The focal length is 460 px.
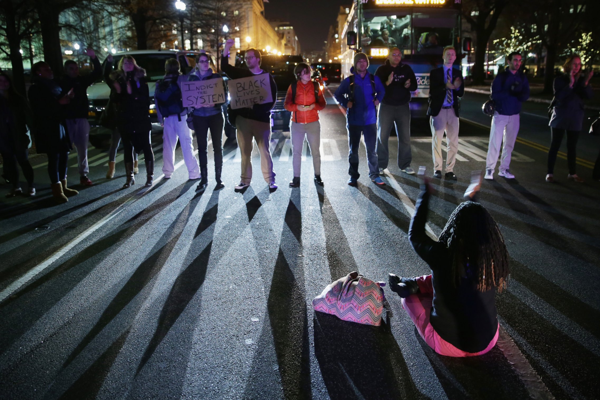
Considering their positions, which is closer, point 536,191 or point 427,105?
point 536,191

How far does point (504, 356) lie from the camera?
3062 mm

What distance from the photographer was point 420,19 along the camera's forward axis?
45.8 feet

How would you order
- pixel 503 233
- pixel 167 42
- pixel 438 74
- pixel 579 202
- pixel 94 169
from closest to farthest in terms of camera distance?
pixel 503 233
pixel 579 202
pixel 438 74
pixel 94 169
pixel 167 42

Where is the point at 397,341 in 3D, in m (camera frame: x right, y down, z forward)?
(0.70, 1.02, 3.30)

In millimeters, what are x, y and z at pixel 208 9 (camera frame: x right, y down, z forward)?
(-5982, -12568, 30134)

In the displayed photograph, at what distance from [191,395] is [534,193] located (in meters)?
6.10

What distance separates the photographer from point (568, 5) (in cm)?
3113

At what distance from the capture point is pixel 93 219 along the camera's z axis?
20.2 feet

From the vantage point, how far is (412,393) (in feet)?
9.04

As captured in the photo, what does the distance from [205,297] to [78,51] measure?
49570 millimetres

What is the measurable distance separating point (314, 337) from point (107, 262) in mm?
2523

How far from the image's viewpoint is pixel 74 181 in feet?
27.2

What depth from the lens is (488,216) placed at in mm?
2684

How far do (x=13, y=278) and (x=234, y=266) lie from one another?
6.88 feet

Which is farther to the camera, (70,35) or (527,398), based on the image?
(70,35)

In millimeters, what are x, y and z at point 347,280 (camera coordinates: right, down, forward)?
(375, 630, 3593)

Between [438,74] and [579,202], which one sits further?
[438,74]

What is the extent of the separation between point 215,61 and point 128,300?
52.3 meters

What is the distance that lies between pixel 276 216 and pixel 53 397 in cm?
362

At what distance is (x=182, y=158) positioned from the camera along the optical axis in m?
10.3

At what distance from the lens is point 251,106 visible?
7.14m

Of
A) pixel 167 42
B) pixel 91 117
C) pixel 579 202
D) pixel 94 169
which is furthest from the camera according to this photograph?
pixel 167 42
